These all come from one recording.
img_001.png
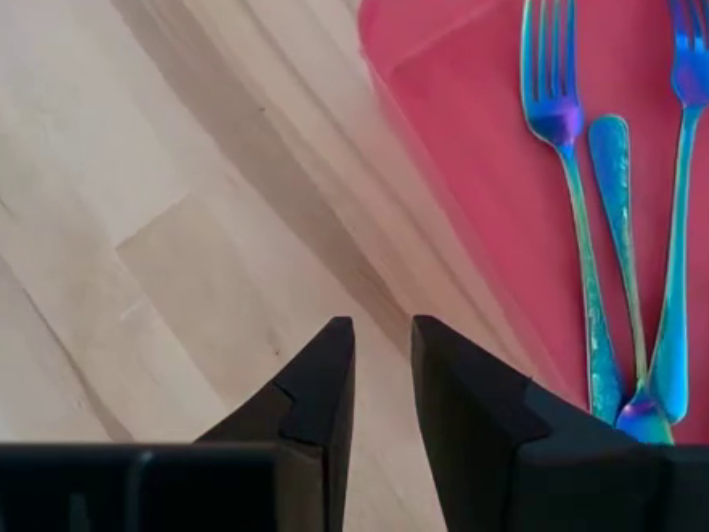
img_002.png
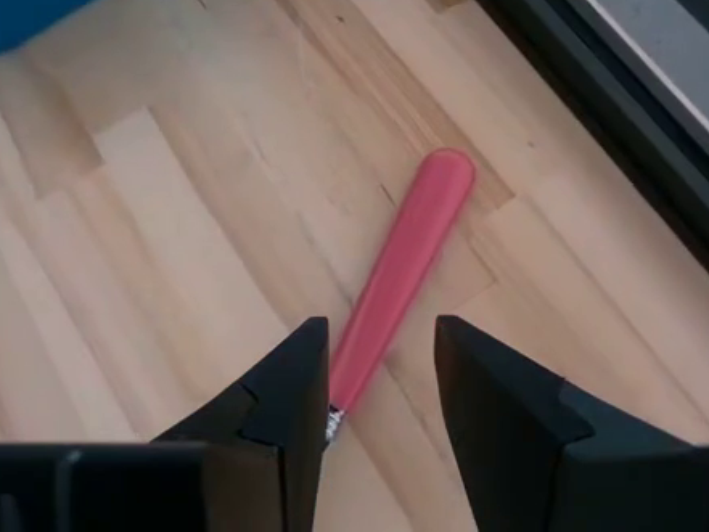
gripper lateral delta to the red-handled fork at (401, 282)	0.9cm to the right.
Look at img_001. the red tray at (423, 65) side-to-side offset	2.7cm to the right.
